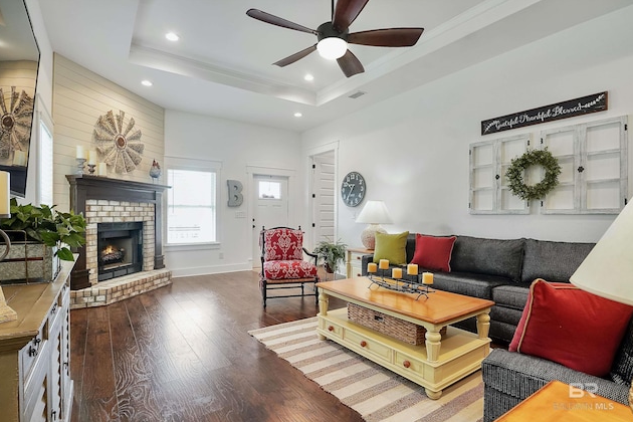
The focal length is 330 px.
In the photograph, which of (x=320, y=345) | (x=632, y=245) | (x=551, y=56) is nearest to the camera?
(x=632, y=245)

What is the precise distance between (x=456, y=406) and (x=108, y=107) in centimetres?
537

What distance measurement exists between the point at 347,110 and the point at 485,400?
5.09 meters

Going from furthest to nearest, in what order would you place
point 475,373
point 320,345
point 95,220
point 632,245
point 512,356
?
point 95,220
point 320,345
point 475,373
point 512,356
point 632,245

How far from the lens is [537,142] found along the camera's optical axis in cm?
353

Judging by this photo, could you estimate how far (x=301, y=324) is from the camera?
3456 mm

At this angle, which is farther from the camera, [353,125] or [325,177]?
[325,177]

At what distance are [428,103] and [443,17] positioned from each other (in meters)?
1.35

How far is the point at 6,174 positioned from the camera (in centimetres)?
113

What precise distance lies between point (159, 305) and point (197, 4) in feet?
11.3

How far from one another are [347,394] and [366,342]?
19.5 inches

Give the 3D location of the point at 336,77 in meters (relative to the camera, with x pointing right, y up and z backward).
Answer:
(0.30, 2.02, -4.96)

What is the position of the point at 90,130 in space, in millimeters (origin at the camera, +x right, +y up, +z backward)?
(-3085, 1104, -4447)

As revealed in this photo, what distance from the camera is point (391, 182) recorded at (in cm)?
520

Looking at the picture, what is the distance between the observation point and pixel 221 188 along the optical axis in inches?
250

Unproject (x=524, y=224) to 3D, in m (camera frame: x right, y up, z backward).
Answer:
(2.30, -0.15, -3.61)

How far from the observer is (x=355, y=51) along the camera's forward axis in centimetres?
414

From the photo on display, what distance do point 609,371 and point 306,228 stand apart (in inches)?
240

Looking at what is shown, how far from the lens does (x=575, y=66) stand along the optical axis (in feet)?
10.7

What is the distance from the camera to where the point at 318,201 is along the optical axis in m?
7.24

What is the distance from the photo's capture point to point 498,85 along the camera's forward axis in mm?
3841

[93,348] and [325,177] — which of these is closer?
[93,348]

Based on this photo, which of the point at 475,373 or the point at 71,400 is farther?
the point at 475,373
